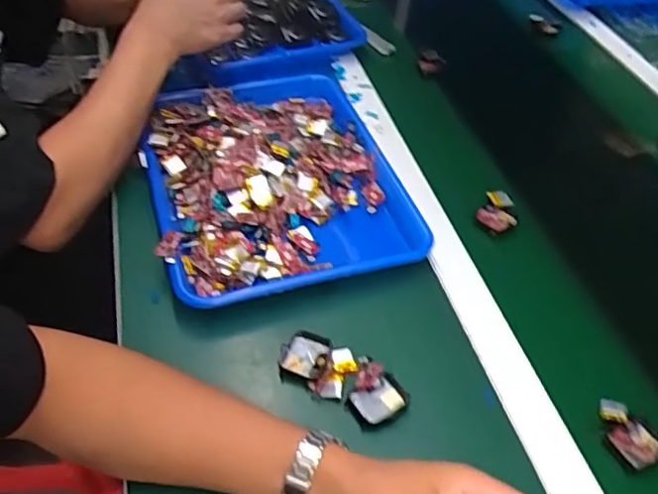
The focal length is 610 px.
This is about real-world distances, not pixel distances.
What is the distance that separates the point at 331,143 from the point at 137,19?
9.72 inches

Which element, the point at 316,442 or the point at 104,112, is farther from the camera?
the point at 104,112

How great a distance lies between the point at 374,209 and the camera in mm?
630

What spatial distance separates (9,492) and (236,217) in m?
0.738

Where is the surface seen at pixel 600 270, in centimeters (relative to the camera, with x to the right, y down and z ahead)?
(41.8, 3.6, 93.7)

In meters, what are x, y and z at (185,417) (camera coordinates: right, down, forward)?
(-0.097, 0.115, 0.413)

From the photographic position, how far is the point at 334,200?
2.071 ft

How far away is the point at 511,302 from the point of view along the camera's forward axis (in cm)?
56.8

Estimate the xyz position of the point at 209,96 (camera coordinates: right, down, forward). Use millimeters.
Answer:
(-137, -172, 696)

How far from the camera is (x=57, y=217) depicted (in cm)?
58.9

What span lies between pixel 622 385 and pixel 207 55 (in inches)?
23.94

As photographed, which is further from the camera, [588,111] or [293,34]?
[588,111]

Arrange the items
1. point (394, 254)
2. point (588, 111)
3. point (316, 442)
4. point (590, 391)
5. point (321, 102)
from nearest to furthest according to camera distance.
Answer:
point (316, 442)
point (590, 391)
point (394, 254)
point (321, 102)
point (588, 111)

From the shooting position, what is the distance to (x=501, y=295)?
57.9 centimetres

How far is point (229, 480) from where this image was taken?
0.411m

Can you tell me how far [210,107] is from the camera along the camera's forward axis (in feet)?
2.226

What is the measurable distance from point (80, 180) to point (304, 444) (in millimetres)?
369

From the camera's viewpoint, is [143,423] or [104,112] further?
[104,112]

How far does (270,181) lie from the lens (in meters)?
0.634

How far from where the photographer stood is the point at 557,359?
20.50 inches

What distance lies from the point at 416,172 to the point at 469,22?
63.0 centimetres

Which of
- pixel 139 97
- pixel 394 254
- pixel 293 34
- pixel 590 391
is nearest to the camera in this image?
pixel 590 391

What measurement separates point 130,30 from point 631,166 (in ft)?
2.615
